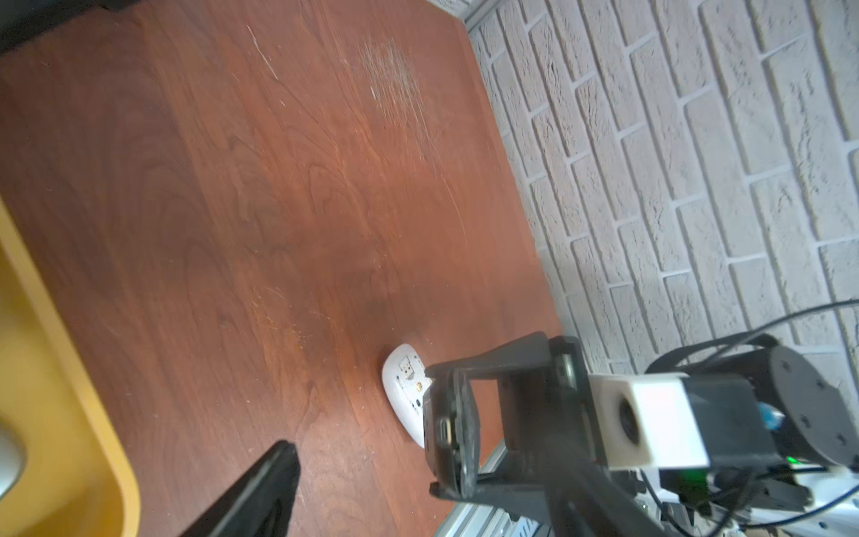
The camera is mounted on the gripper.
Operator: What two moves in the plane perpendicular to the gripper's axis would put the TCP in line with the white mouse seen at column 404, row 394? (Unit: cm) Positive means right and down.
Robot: -2.0, 16.2
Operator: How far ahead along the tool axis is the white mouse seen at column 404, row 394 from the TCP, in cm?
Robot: 17.0
